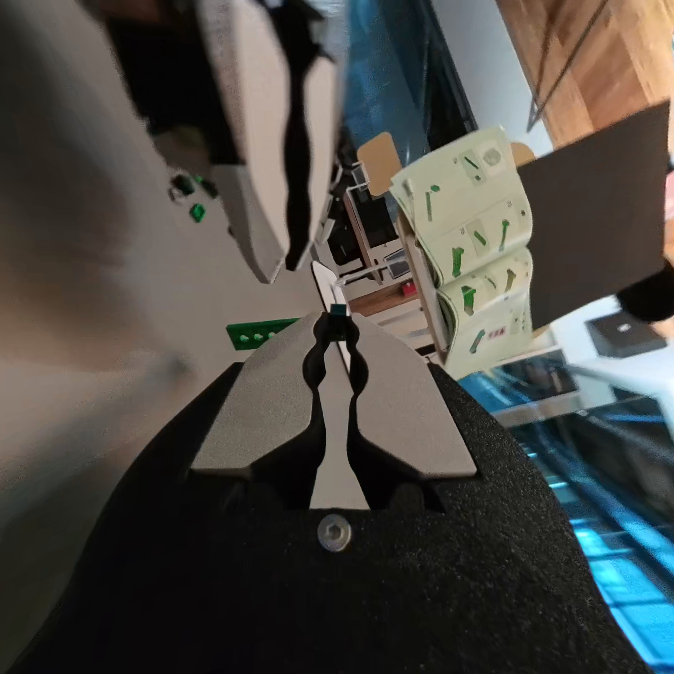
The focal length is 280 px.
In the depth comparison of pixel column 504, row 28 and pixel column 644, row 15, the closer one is pixel column 644, row 15.
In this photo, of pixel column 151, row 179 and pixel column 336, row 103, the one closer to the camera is pixel column 336, row 103.
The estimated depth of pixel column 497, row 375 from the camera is three hundred eighty centimetres.
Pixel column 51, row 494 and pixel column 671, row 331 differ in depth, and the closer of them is pixel column 51, row 494.
